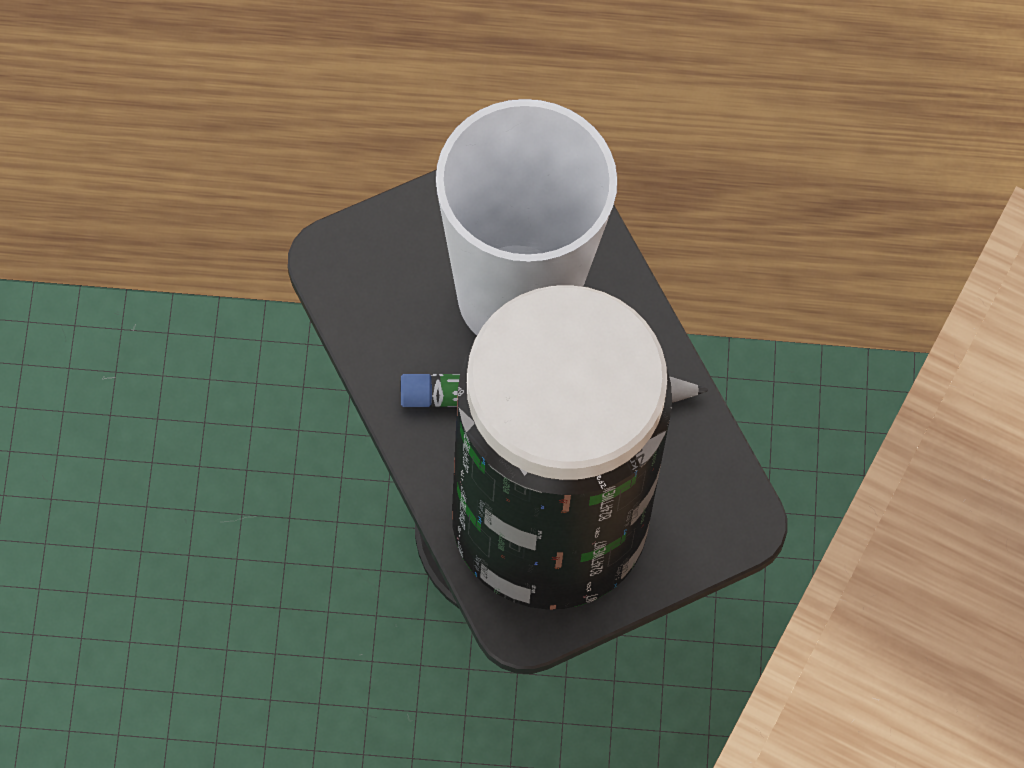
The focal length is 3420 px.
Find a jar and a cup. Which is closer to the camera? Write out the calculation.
Jar: pixel (558, 446), depth ≈ 126.5 cm
Cup: pixel (522, 202), depth ≈ 143.2 cm
Compare the depths: 126.5 < 143.2
Answer: jar
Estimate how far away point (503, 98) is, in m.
2.418
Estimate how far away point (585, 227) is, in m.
1.411
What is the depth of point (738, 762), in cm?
107.2
